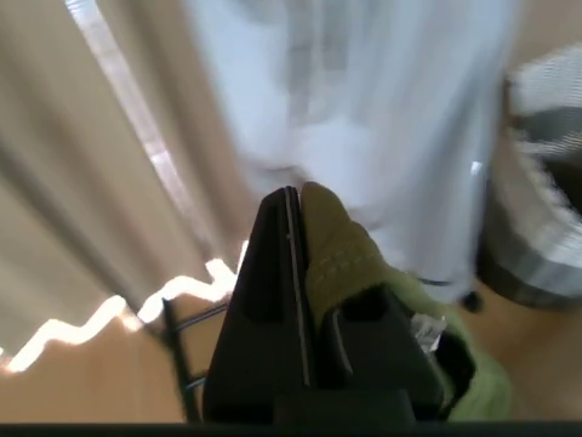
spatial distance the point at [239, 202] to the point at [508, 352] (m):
0.73
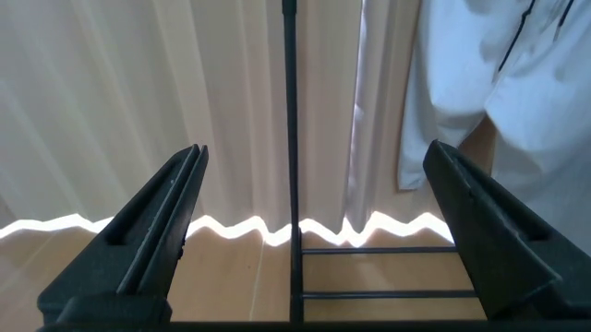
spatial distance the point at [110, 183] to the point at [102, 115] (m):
0.28
